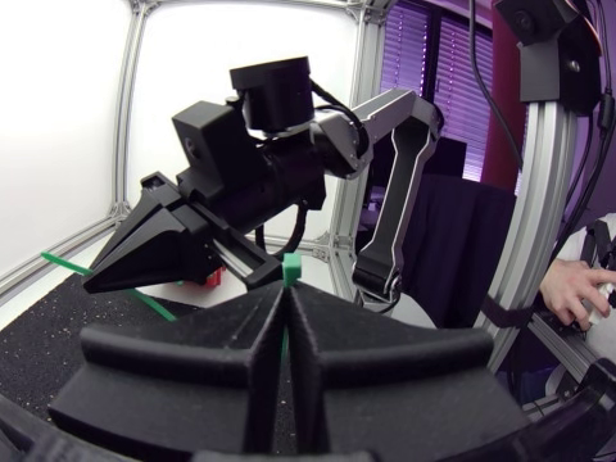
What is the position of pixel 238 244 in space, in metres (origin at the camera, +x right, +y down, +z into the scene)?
(-0.040, 0.008, 0.162)

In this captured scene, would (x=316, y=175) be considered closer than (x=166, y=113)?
Yes

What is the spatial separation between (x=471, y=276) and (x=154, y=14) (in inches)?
55.14

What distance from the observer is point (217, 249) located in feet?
0.541

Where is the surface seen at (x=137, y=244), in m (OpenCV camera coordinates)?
(-0.100, 0.010, 0.151)

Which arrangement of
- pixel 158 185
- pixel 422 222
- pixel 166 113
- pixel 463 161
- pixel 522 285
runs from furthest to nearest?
pixel 463 161
pixel 422 222
pixel 166 113
pixel 158 185
pixel 522 285

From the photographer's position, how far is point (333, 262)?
76.0 cm

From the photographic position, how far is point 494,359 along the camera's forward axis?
0.591 feet

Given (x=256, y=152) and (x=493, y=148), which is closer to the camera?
(x=256, y=152)

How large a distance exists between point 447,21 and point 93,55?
2.817m

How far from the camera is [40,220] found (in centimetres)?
47.0

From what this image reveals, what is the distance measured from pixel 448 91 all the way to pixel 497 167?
836 millimetres

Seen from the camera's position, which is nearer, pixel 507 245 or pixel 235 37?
pixel 507 245

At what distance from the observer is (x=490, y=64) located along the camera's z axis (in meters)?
2.026

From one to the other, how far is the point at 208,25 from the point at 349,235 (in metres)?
0.773

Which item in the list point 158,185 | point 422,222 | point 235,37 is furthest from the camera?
point 422,222

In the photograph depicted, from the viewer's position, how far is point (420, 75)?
2.237 m

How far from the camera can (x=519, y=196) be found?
166 mm

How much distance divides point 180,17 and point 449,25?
2522 mm

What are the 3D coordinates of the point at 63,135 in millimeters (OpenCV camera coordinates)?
(-604, -227, 501)

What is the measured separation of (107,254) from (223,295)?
451 mm

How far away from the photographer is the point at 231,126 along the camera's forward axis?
157 millimetres

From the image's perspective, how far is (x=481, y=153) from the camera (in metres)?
2.341
